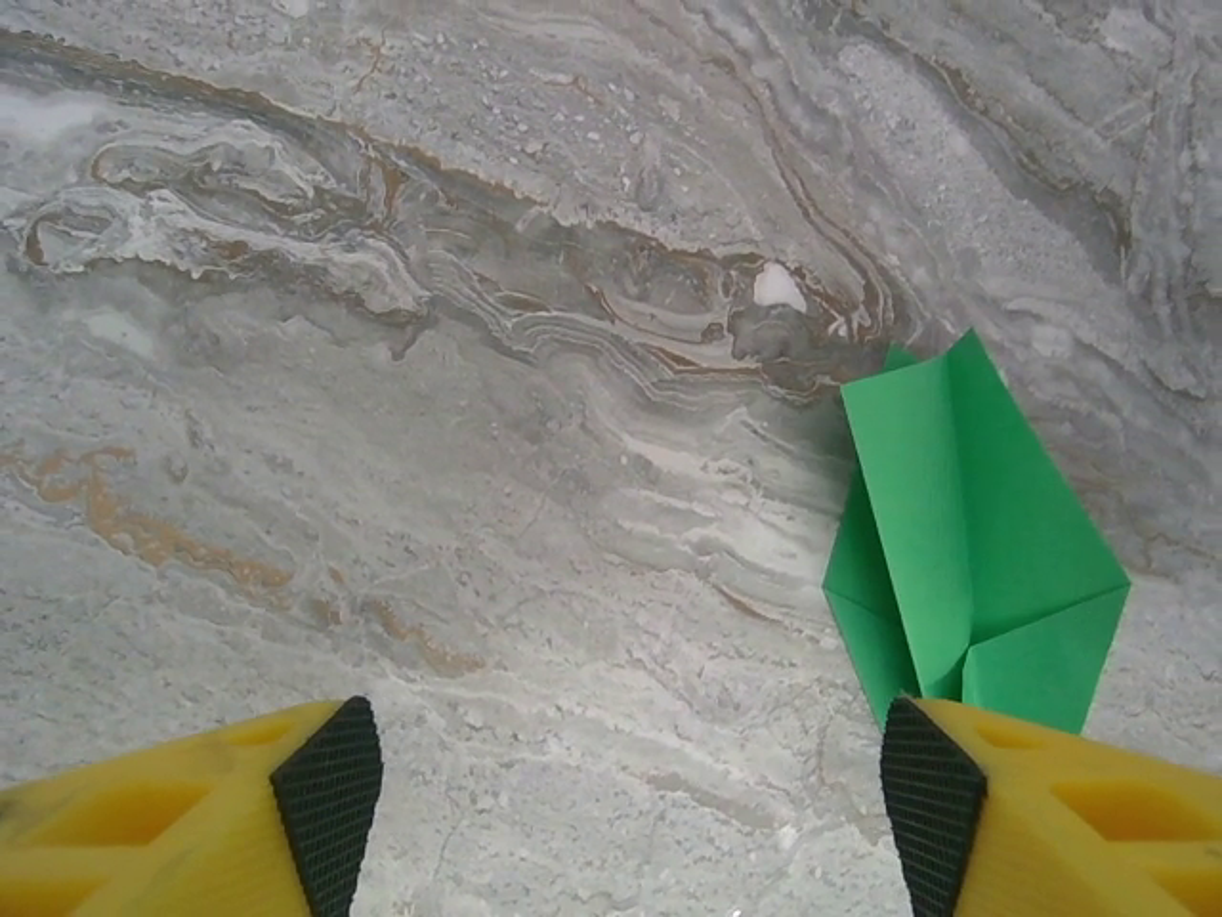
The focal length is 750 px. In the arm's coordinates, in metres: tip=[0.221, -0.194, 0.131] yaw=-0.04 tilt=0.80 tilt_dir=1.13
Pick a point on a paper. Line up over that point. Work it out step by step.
Paper: pixel (965, 535)
Spot straight below the gripper: (464, 703)
Offset right in the picture ≈ 0.161 m
Offset up in the picture ≈ 0.052 m
Picture right, in the arm's axes = (cos(yaw), sin(yaw)) = (cos(-0.04), sin(-0.04)) = (0.999, -0.040)
Picture up, in the arm's axes = (-sin(yaw), cos(yaw)) = (0.040, 0.999)
Move = offset right × picture right + offset up × picture up = 0.161 × (0.999, -0.040) + 0.052 × (0.040, 0.999) = (0.163, 0.046) m
Goal = tip + move = (0.221, -0.194) + (0.163, 0.046) = (0.384, -0.148) m
Distance to move = √(0.163² + 0.046²) = 0.169 m
Lined up to begin with (within 0.02 m)? 0.169 ≥ 0.02, so no
